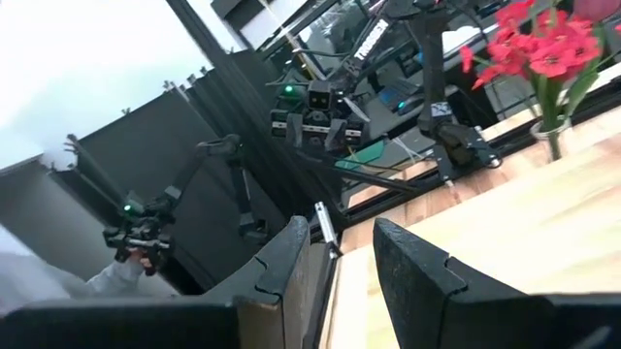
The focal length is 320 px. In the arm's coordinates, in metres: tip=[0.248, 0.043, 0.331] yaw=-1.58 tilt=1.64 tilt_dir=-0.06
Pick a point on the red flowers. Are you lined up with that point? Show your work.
Red flowers: at (542, 47)
Where the gripper would land if lowered straight down: below the picture
Gap right in the picture: about 0.246 m
Gap up in the picture: about 0.267 m
Picture right, in the arm's axes = (cos(yaw), sin(yaw)) = (cos(-1.58), sin(-1.58)) = (-0.009, -1.000)
Picture up, in the arm's axes = (-sin(yaw), cos(yaw)) = (1.000, -0.009)
Move = gap right * picture right + gap up * picture up = 0.246 * (-0.009, -1.000) + 0.267 * (1.000, -0.009) = (0.265, -0.248) m
Goal = tip + move = (0.248, 0.043) + (0.265, -0.248) = (0.513, -0.205) m
Length of the move = sqrt(0.265^2 + (-0.248)^2) = 0.363 m
Lined up (within 0.02 m)? 0.363 >= 0.02, so no
